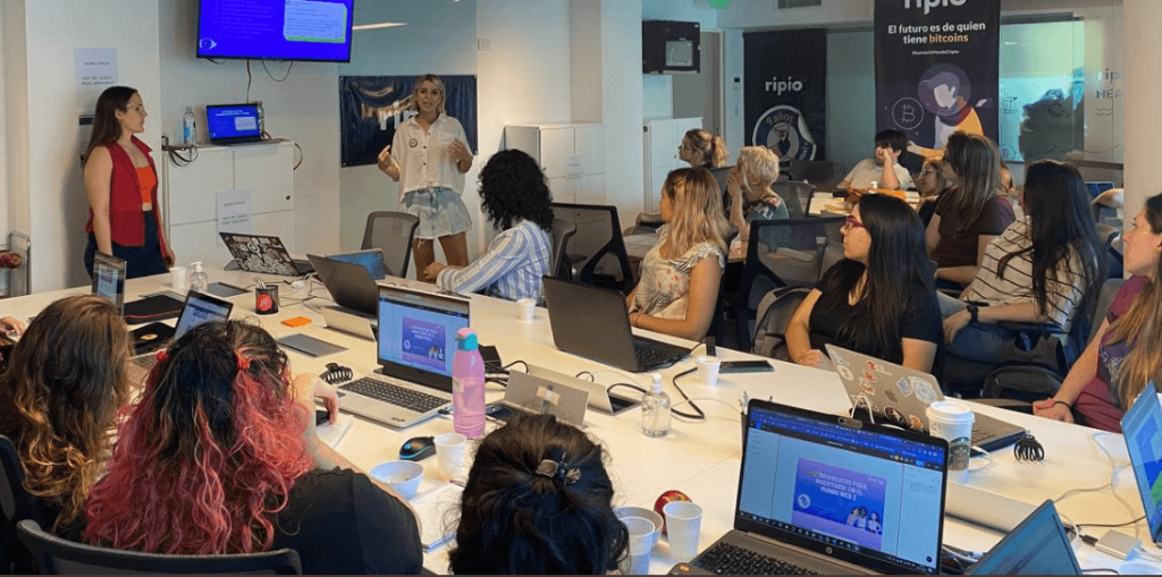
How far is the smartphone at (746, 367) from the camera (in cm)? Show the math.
Edges: (719, 367), (772, 365)
Actual size across the line of sight ≈ 16.9 cm
Size in the image = √((772 − 719)² + (367 − 365)²) = 53 px
Focal length ≈ 1110 px
Depth = focal length × actual size / size in the image = 1110 × 16.9 / 53 = 353.9 cm
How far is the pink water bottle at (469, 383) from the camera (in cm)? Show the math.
Edges: (468, 327), (470, 439)
Actual size across the line of sight ≈ 29.2 cm
Size in the image = √((470 − 468)² + (439 − 327)²) = 112 px
Depth = focal length × actual size / size in the image = 1110 × 29.2 / 112 = 289.4 cm
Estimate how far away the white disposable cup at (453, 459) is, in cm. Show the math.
Edges: (451, 432), (451, 479)
Actual size across the line of sight ≈ 11.2 cm
Size in the image = 479 − 432 = 47 px
Depth = focal length × actual size / size in the image = 1110 × 11.2 / 47 = 264.5 cm
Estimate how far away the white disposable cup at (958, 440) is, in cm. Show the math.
Edges: (960, 404), (951, 478)
Actual size across the line of sight ≈ 16.7 cm
Size in the image = √((960 − 951)² + (478 − 404)²) = 75 px
Depth = focal length × actual size / size in the image = 1110 × 16.7 / 75 = 247.2 cm
